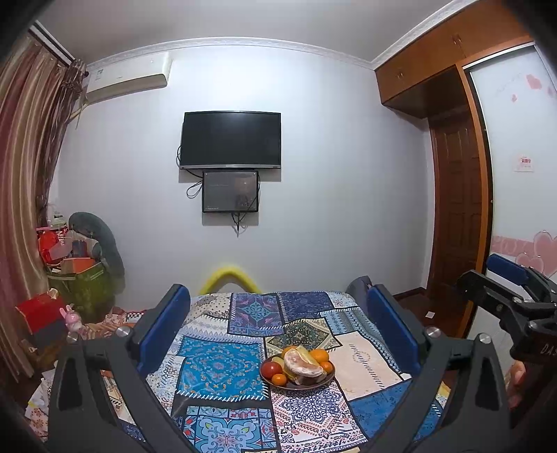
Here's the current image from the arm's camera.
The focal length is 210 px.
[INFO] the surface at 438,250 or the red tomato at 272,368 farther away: the surface at 438,250
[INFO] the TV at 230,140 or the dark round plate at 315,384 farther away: the TV
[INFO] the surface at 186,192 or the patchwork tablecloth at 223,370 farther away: the surface at 186,192
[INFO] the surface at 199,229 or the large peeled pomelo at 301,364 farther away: the surface at 199,229
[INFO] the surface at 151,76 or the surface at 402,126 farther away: the surface at 402,126
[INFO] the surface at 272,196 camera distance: 1.58 meters
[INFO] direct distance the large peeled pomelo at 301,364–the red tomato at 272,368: 0.07 meters
